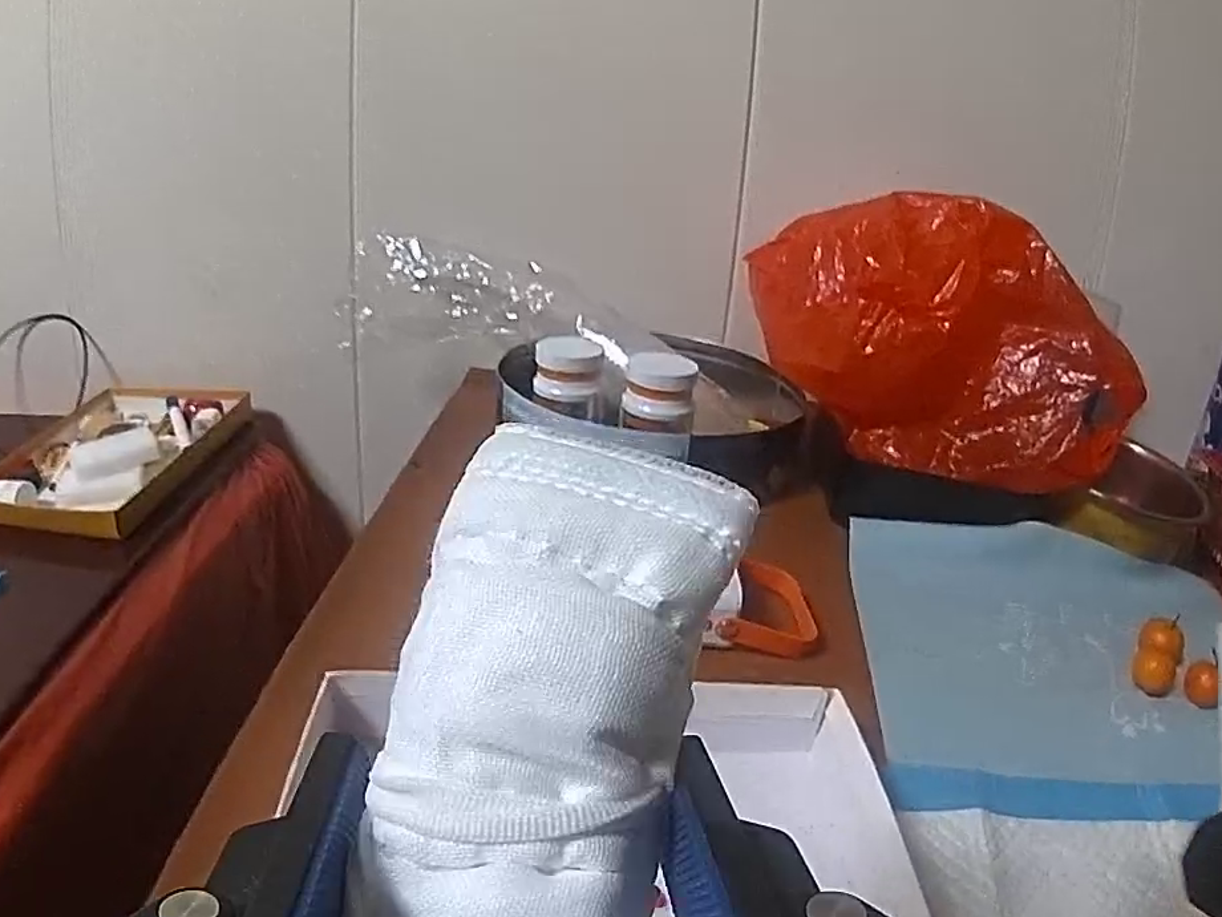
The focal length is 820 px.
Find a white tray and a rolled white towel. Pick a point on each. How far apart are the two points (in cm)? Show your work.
White tray: pixel (850, 760), depth ≈ 35.0 cm
Rolled white towel: pixel (558, 720), depth ≈ 9.5 cm
Offset across the image ≈ 17.0 cm
Depth offset = 35.0 − 9.5 = 25.5 cm
Total distance = √(offset across the image² + depth offset²) = √(17.0² + 25.5²) = 30.6 cm
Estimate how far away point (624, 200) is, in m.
0.738
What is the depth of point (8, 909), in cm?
42.9
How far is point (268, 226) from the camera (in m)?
0.807
